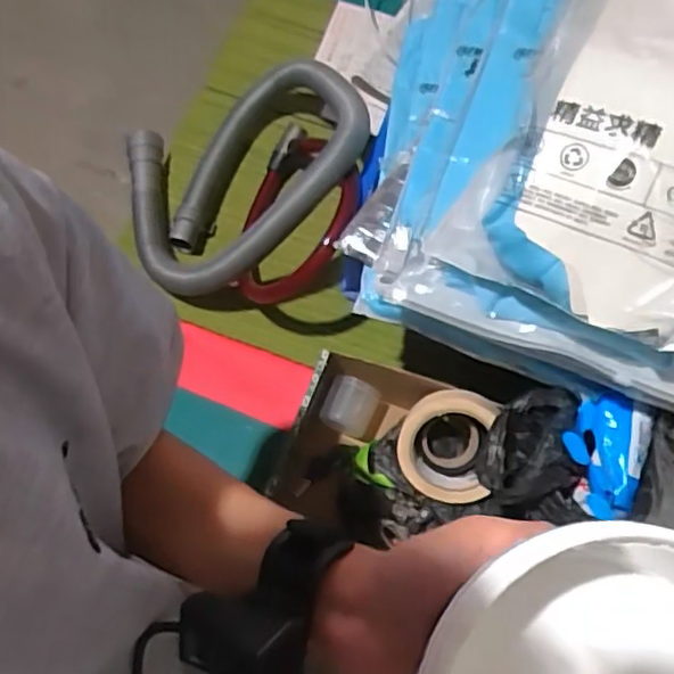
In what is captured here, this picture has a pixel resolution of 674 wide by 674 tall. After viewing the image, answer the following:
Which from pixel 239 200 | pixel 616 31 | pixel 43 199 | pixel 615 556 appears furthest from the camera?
pixel 239 200

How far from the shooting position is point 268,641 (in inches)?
11.70

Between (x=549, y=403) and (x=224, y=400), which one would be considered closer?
(x=549, y=403)

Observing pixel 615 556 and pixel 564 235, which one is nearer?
pixel 615 556

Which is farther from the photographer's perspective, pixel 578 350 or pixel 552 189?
pixel 578 350

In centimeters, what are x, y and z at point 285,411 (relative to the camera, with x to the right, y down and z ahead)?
(-5.6, 8.1, 75.2)

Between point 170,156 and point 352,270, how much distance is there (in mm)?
267

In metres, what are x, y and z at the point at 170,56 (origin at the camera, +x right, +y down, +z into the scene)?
(-0.431, -0.725, 1.796)

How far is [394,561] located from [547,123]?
33.1 centimetres

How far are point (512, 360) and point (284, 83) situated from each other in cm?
46.8

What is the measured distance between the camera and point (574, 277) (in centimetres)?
48.3

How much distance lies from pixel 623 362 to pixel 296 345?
0.359 metres

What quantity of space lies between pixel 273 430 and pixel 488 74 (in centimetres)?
41.0

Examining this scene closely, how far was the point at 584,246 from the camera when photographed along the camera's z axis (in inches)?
18.86

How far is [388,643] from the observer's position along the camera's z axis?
30.6 centimetres

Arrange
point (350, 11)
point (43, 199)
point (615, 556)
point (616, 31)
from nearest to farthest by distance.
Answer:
point (615, 556)
point (43, 199)
point (616, 31)
point (350, 11)

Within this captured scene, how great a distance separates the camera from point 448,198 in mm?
547

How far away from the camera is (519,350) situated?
1.851 ft

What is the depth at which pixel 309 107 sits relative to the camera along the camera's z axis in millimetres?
893

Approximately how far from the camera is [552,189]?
482 mm

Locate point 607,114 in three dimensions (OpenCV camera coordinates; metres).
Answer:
(0.186, -0.153, 0.478)

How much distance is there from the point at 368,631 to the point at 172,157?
2.265 feet

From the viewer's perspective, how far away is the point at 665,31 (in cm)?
52.4
